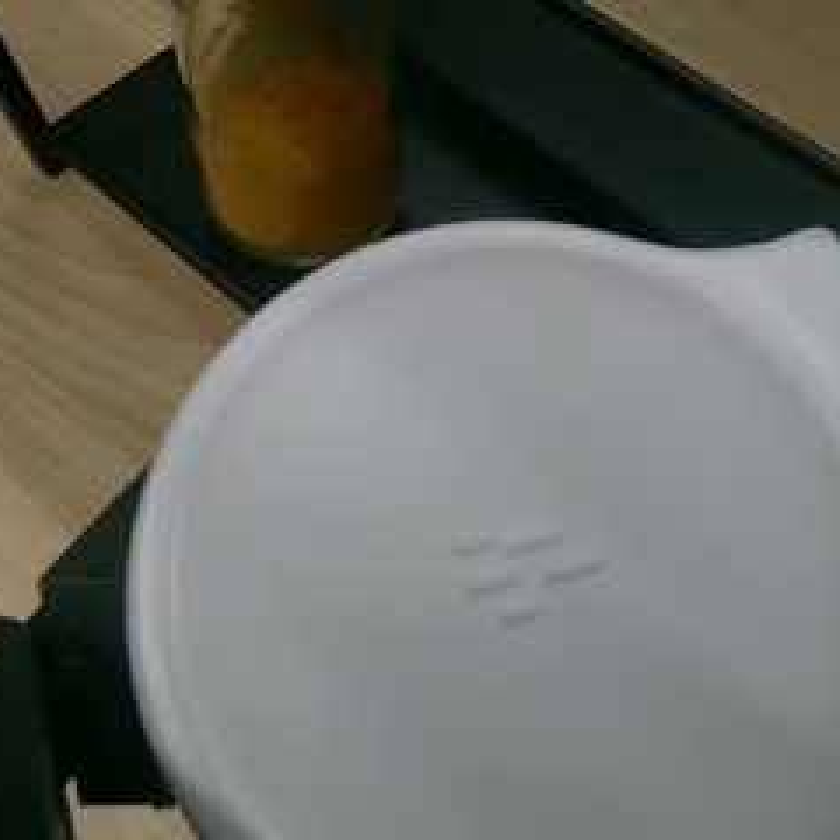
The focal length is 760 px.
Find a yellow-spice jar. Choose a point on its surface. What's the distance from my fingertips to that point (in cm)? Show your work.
Where the fingertips would meet: at (496, 464), depth ≈ 11.2 cm
Yellow-spice jar: at (285, 61), depth ≈ 18.3 cm
Forward = object depth - fingertip depth = 18.3 - 11.2 = 7.1 cm
Right of the fingertips ≈ -4.5 cm
Down from the fingertips ≈ -9.3 cm
Distance = sqrt(forward^2 + right^2 + down^2) = sqrt(7.1^2 + (-4.5)^2 + (-9.3)^2) = 12.5 cm
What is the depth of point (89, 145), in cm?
27.3
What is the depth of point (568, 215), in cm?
27.4
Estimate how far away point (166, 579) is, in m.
0.067
